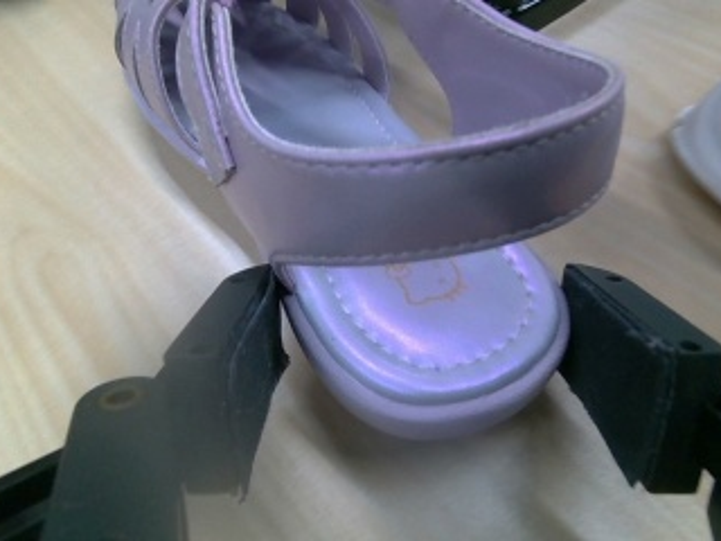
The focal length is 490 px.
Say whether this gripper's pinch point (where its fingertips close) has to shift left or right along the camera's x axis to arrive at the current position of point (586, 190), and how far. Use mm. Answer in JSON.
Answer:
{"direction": "right", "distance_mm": 20}

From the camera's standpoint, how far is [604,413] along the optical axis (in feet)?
0.258

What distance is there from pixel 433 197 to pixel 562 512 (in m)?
0.075

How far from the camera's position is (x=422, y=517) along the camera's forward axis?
0.324 feet

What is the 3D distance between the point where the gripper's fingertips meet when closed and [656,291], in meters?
0.067

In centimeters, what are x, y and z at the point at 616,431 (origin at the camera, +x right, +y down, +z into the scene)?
(4.0, 2.5, 7.6)

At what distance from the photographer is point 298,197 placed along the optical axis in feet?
0.228

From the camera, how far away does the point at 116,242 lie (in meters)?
0.141

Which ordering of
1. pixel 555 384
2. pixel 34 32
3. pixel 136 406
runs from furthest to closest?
pixel 34 32, pixel 555 384, pixel 136 406

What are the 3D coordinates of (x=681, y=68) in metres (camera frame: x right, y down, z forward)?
(0.119, -0.075, 0.176)

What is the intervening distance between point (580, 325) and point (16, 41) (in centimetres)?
23.3

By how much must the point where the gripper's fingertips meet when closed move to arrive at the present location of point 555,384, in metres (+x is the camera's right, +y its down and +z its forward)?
(0.033, 0.020, 0.000)

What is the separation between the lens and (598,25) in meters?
0.193

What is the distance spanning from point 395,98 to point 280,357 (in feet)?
0.371

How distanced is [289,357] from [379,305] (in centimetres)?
2.4

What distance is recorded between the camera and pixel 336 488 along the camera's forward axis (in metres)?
0.103

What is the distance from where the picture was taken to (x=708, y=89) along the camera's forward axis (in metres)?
0.169

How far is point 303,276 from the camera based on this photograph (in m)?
0.091

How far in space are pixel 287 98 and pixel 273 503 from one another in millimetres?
119

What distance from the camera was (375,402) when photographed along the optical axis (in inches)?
3.06

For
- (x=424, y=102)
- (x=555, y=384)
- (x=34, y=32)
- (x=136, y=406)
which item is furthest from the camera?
(x=34, y=32)

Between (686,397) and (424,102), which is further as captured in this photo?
(424,102)

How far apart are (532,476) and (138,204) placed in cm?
13.0

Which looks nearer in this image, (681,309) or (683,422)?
(683,422)

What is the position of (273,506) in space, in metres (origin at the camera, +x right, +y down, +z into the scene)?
(-0.018, 0.048, 0.101)

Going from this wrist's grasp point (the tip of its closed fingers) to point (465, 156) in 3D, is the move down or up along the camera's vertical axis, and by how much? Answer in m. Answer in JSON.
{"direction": "up", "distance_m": 0.021}

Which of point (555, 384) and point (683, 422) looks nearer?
point (683, 422)
